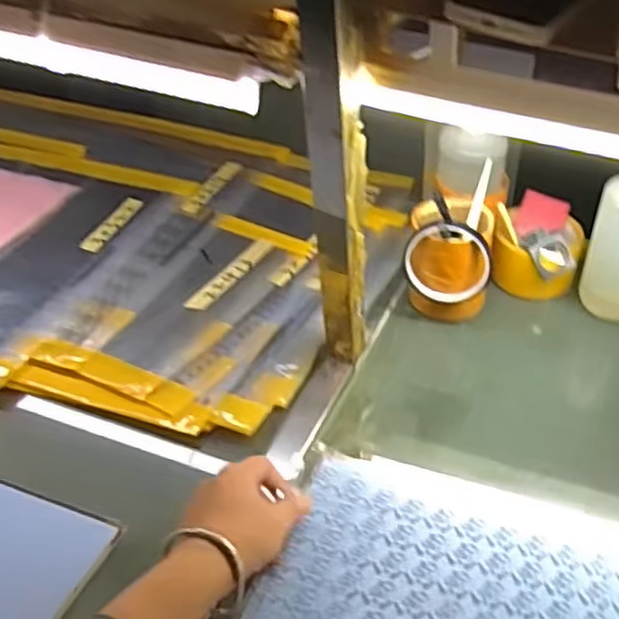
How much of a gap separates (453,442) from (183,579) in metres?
0.275

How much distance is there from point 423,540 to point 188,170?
2.145ft

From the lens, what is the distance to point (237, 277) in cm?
76.4

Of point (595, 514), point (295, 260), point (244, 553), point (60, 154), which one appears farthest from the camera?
point (60, 154)

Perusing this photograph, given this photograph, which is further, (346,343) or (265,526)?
(346,343)

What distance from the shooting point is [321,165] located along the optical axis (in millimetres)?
527

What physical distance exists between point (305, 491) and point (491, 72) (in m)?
0.471

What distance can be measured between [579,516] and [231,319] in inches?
15.32

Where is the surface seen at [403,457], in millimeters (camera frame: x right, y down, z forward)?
(83, 130, 581)

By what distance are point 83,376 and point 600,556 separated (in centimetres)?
48.4

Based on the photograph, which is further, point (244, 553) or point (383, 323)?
point (383, 323)

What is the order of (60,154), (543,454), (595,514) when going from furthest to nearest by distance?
1. (60,154)
2. (543,454)
3. (595,514)

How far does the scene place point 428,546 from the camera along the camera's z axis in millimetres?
518

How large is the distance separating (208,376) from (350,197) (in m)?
0.226

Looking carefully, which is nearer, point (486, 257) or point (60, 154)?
point (486, 257)

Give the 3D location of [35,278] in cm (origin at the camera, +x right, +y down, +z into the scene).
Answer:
(-28.0, -3.0, 77.6)

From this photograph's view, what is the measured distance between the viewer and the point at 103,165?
3.098 feet

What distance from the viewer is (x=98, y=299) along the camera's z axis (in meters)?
0.748

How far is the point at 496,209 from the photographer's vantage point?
2.283ft

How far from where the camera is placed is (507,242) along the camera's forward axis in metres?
0.703

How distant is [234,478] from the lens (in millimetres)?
508

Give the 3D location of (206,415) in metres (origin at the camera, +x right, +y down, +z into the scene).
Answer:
(-0.089, 0.096, 0.623)

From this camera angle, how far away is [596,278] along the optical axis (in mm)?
682
